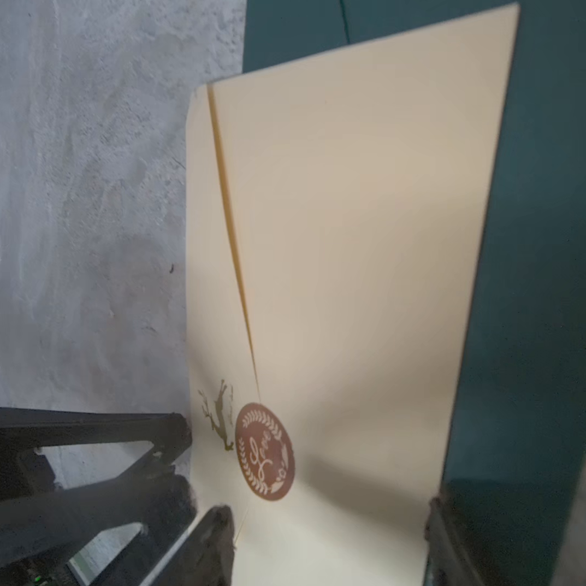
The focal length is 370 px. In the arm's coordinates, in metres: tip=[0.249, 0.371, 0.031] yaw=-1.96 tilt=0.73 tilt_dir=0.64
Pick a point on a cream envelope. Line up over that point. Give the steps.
Cream envelope: pixel (340, 147)
Going straight down, the gripper lands at: (368, 487)
Error right in the image ≈ -0.009 m
Error up in the image ≈ 0.093 m
Image right, in the arm's axes = (cos(yaw), sin(yaw)) = (cos(-1.96), sin(-1.96)) = (-0.379, -0.925)
Image up, in the arm's axes = (-sin(yaw), cos(yaw)) = (0.925, -0.379)
Move = error right · image right + error up · image up = -0.009 · (-0.379, -0.925) + 0.093 · (0.925, -0.379) = (0.089, -0.027) m
Target = tip + move = (0.249, 0.371) + (0.089, -0.027) = (0.338, 0.344) m
Length of the move = √(0.089² + (-0.027)²) = 0.093 m
Lined up before moving (within 0.02 m)? 0.093 ≥ 0.02, so no
